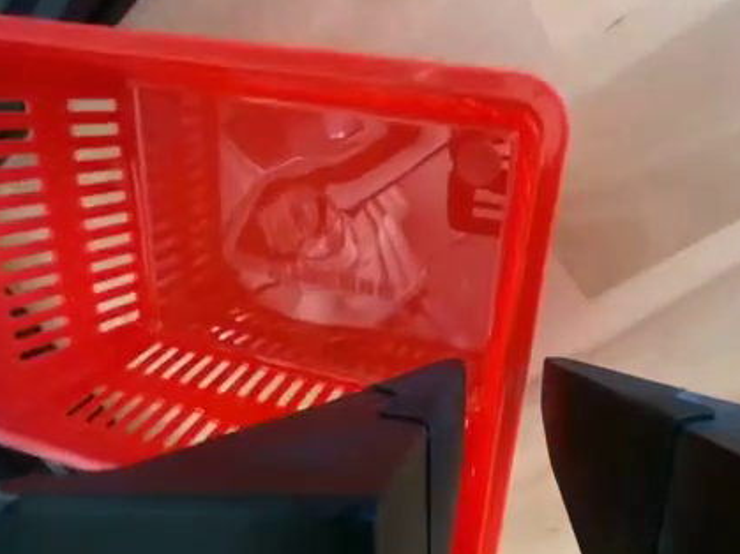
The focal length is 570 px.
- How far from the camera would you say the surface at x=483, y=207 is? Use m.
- I'd estimate 0.160m.
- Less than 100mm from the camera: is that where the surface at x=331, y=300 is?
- No.
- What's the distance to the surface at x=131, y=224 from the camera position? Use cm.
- The depth is 19.4cm.
